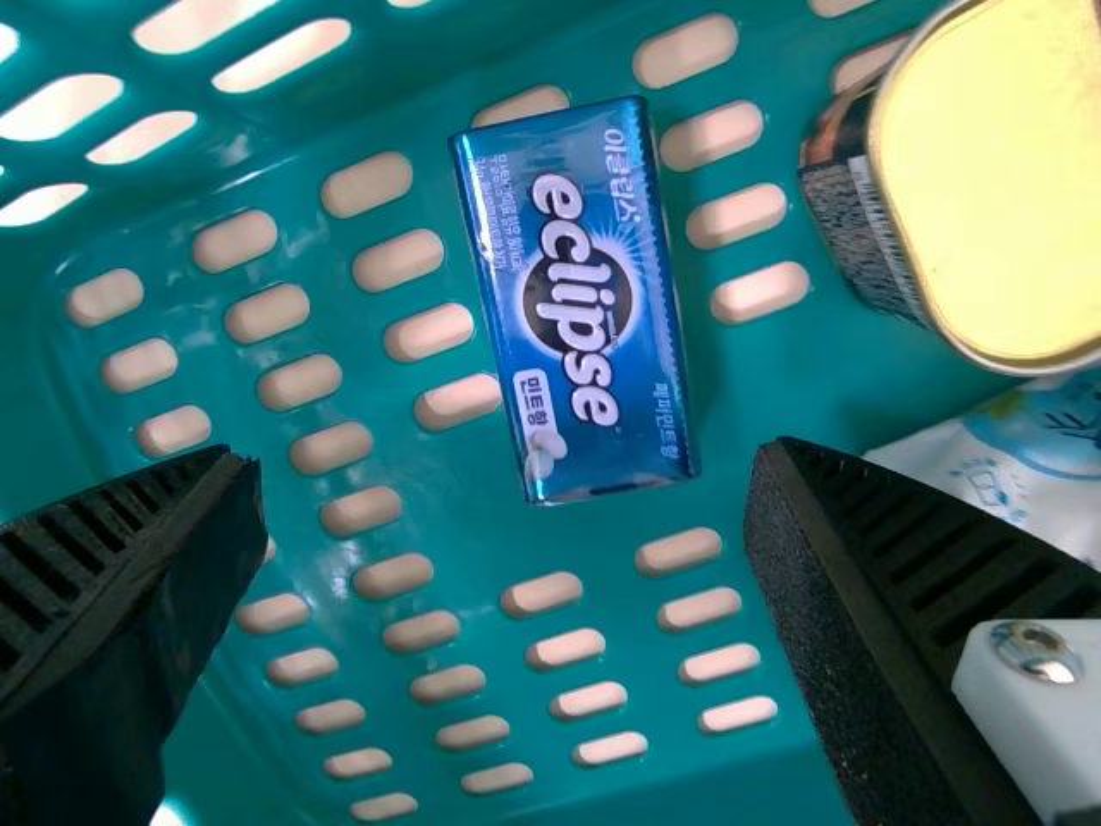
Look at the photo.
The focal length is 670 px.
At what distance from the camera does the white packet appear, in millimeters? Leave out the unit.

128

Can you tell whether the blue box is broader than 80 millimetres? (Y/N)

N.

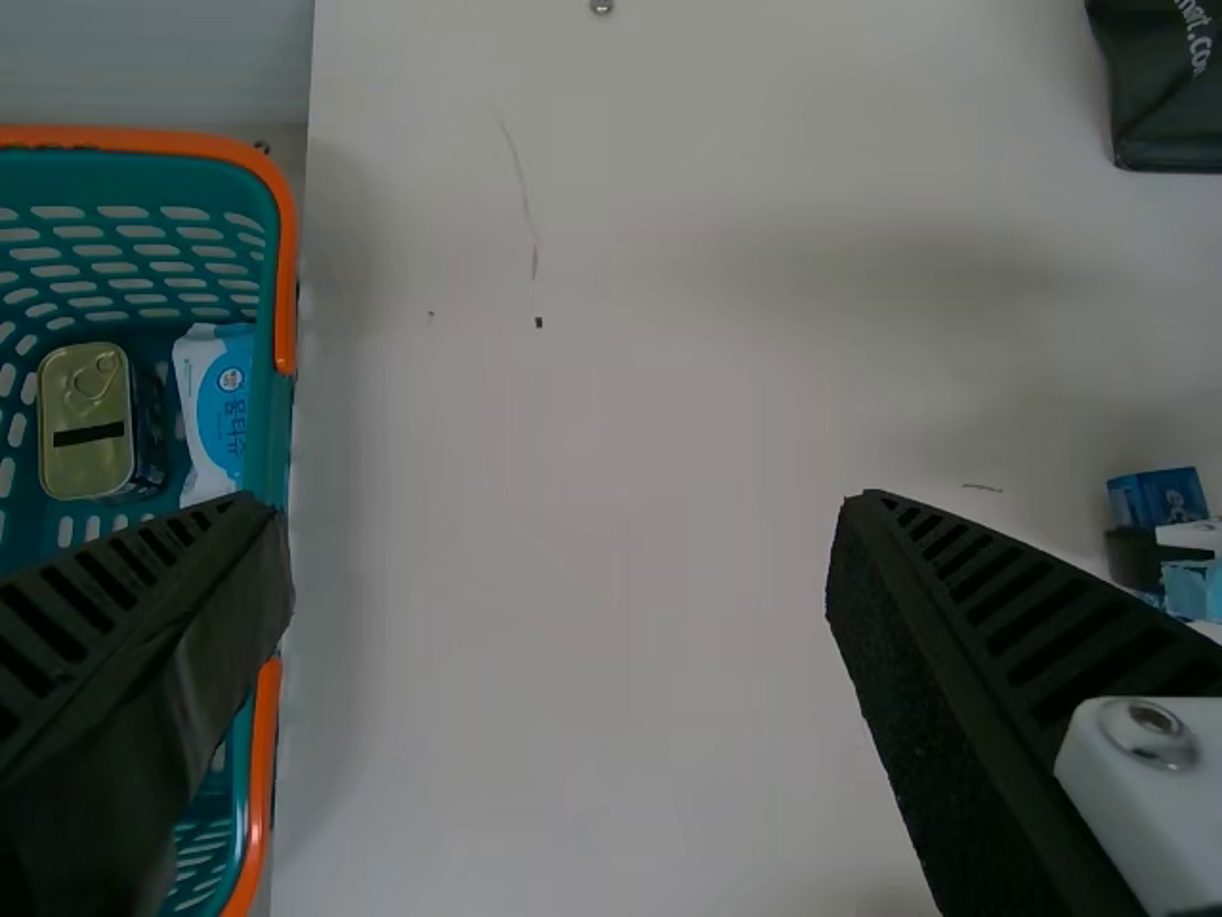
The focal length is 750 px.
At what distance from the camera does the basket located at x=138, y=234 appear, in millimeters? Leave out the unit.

427

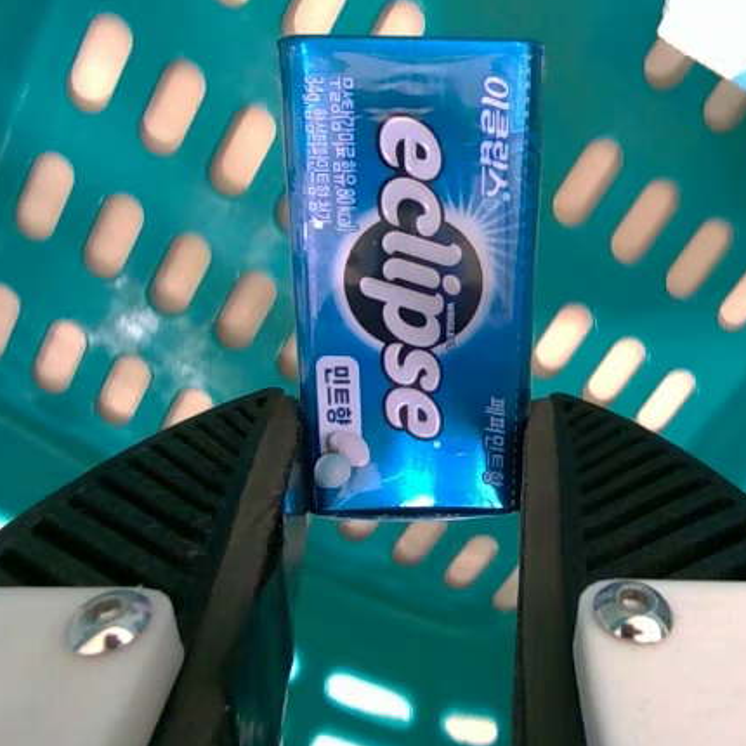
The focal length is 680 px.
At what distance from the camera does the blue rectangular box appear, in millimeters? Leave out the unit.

103

